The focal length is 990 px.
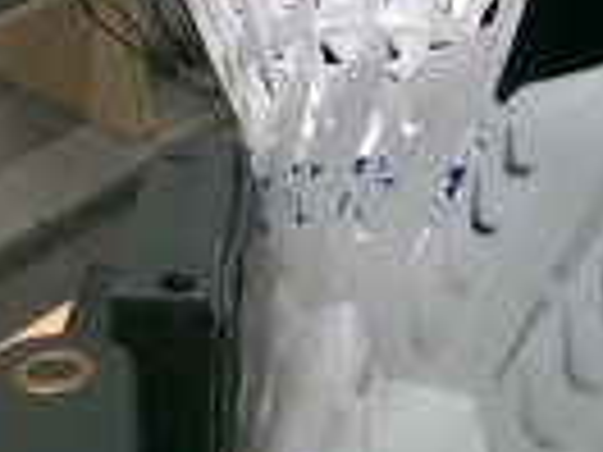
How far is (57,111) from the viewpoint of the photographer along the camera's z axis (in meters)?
1.905

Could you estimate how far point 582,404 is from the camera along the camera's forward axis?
0.069m

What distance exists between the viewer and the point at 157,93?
186.6cm

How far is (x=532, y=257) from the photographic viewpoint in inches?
2.83

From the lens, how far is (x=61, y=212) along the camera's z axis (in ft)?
5.367

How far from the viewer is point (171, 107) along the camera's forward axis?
1.867m

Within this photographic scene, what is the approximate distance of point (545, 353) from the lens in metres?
0.070
